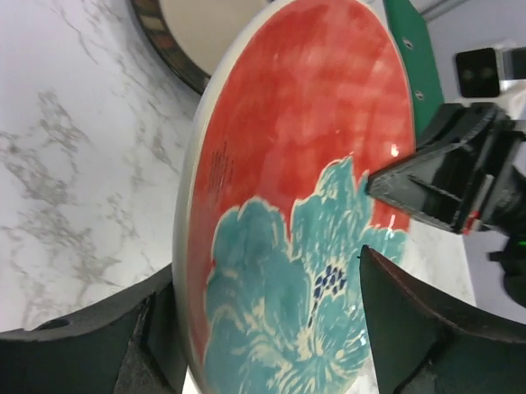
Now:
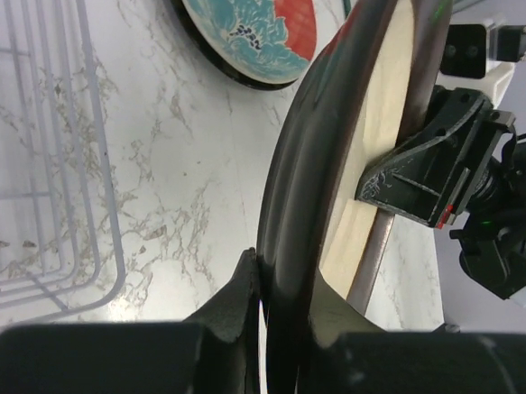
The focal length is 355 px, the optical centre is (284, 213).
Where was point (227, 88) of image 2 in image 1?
hidden
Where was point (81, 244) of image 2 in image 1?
hidden
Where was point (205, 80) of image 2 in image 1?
[191, 112]
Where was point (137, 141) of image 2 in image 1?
[115, 194]
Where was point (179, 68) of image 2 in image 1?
[160, 102]
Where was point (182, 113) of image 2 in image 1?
[167, 154]
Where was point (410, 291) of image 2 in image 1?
hidden
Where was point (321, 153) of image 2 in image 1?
moved
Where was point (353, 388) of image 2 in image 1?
on the gripper
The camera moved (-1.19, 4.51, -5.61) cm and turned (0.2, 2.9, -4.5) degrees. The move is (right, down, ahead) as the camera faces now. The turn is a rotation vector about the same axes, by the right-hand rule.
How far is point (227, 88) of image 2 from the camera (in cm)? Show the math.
In image 1: hidden, so can't triangulate
Depth by eye ≈ 43.0 cm
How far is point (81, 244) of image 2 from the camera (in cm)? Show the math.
In image 1: hidden, so can't triangulate
Depth by eye ≈ 30.9 cm
